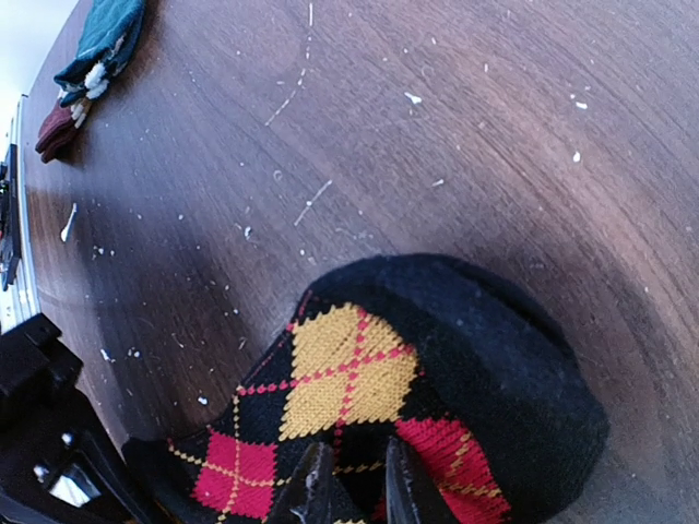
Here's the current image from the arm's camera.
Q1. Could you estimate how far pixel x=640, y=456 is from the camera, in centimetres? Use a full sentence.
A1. Pixel x=640, y=456 has a depth from the camera of 6.7 centimetres.

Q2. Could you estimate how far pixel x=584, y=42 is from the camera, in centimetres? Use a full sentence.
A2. Pixel x=584, y=42 has a depth from the camera of 7.9 centimetres.

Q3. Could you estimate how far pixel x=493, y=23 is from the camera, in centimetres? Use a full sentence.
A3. Pixel x=493, y=23 has a depth from the camera of 9.1 centimetres.

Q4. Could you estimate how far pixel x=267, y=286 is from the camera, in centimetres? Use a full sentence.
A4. Pixel x=267, y=286 has a depth from the camera of 11.9 centimetres.

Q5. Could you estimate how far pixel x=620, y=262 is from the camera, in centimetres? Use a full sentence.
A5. Pixel x=620, y=262 has a depth from the camera of 7.5 centimetres.

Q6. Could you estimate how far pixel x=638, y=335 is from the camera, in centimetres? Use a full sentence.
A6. Pixel x=638, y=335 has a depth from the camera of 7.1 centimetres.

